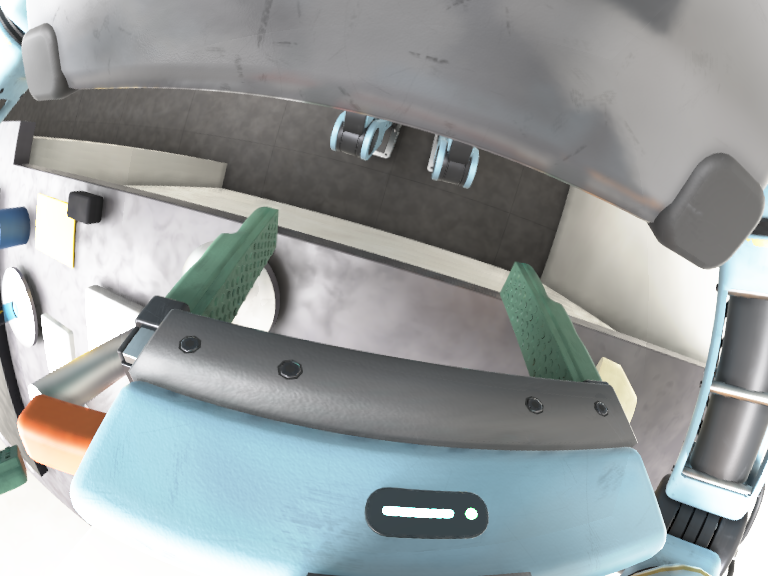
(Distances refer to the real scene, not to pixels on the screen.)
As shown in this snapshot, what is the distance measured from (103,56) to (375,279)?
0.268 metres

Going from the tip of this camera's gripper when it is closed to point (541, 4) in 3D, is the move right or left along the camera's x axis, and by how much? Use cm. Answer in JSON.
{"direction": "right", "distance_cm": 3.2}

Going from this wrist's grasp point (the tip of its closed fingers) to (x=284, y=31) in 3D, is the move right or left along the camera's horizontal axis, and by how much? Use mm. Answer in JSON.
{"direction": "left", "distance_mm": 33}

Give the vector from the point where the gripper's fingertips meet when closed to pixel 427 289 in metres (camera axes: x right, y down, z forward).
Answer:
(0.034, 0.017, 0.157)

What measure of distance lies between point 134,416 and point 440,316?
289 millimetres

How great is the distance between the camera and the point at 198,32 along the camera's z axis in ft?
0.236

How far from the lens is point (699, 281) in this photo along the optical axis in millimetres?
430

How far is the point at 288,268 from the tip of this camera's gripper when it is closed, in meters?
0.189

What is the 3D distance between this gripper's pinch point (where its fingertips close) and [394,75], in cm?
8.5

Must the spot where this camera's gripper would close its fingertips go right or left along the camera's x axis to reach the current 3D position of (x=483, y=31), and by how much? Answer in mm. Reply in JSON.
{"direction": "right", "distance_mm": 19}

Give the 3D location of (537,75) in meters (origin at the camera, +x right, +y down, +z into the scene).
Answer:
(0.039, -0.054, 0.068)

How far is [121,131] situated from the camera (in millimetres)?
1140

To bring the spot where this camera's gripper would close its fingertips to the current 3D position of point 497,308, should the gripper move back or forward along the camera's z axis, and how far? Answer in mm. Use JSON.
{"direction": "forward", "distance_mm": 157}

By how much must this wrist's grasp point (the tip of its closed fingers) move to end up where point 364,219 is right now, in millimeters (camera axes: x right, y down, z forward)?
(-75, -227, 1024)

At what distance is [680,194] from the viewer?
0.075 meters

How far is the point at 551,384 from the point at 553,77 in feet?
0.251

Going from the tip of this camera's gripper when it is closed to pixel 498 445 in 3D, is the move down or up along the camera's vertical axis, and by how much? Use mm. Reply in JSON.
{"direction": "down", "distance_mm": 45}

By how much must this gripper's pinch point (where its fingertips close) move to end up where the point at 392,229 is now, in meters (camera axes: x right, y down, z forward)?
(0.024, -0.190, 1.026)

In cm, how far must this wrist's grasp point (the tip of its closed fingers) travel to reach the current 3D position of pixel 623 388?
24.4

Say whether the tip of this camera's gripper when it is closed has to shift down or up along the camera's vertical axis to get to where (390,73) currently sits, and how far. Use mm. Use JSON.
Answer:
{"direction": "up", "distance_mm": 41}
